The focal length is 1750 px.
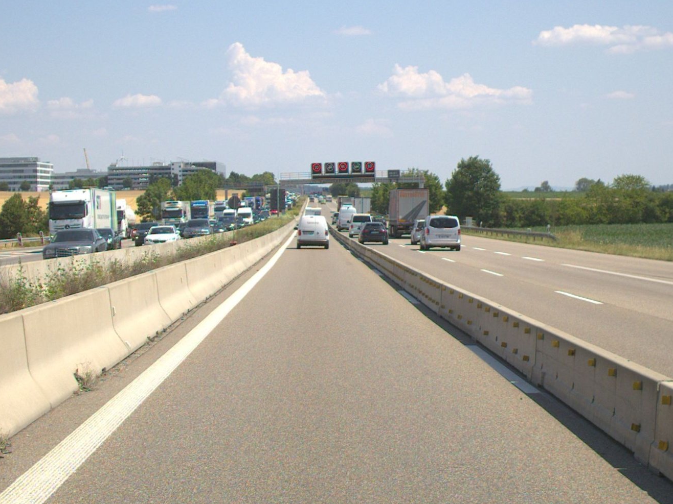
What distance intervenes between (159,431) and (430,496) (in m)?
3.68

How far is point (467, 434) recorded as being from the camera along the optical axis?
12841 mm

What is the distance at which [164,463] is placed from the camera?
11346 millimetres

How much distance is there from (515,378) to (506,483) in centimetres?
720

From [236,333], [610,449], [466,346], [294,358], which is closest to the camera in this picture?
[610,449]

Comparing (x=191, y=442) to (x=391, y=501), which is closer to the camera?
(x=391, y=501)

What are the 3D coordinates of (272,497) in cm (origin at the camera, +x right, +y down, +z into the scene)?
(-36, 138, 988)

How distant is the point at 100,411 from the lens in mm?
14385

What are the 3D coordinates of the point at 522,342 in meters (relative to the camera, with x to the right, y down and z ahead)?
(2.06, 1.00, 19.35)

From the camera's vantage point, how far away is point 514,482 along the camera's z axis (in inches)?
411

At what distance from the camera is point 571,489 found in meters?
10.2

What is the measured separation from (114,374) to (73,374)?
1687mm

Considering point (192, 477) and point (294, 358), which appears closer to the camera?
point (192, 477)

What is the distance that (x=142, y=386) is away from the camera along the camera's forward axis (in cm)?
1675

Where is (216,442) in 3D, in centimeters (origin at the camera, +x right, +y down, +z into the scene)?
(-85, 134, 1236)

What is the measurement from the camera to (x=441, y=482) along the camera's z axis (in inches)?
413

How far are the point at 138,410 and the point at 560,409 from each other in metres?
3.51

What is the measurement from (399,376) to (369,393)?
2034 millimetres

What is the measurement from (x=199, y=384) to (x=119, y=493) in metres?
6.85

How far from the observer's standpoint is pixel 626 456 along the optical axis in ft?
38.5

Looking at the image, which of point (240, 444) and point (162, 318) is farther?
point (162, 318)

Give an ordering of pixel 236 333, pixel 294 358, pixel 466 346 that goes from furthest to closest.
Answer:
pixel 236 333
pixel 466 346
pixel 294 358

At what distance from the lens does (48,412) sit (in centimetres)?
1339
